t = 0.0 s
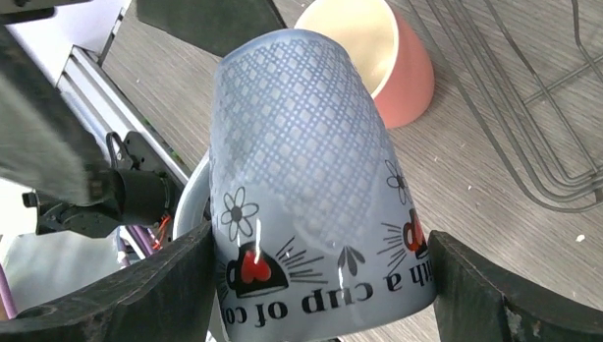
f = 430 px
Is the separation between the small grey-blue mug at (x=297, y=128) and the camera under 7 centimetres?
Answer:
No
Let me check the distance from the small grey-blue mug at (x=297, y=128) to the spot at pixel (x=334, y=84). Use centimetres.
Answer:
2.2 centimetres
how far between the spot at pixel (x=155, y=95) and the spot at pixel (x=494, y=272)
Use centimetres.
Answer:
51.3 centimetres
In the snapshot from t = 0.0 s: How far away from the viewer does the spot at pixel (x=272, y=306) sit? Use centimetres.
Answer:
10.8 centimetres
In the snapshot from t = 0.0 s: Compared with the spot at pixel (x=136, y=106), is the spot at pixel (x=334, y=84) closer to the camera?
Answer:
Yes
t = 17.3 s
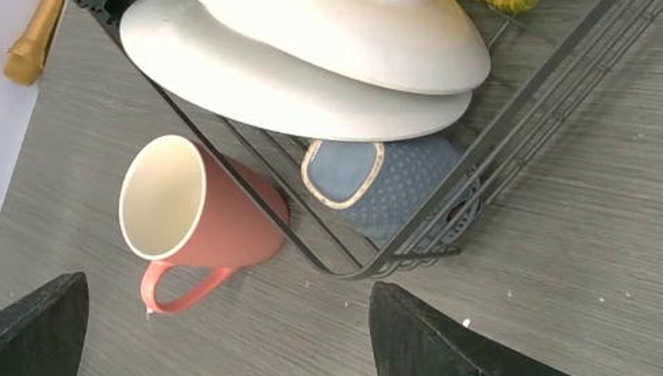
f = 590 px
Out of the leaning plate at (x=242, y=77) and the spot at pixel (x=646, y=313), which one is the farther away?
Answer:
The spot at pixel (x=646, y=313)
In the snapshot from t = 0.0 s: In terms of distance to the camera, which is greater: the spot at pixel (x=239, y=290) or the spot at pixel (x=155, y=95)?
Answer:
The spot at pixel (x=155, y=95)
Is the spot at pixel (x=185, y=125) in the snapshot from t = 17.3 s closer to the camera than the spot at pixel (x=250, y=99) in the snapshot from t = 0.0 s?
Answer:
No
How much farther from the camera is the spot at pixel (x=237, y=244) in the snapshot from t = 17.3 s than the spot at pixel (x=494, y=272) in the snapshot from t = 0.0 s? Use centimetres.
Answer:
29.4 centimetres
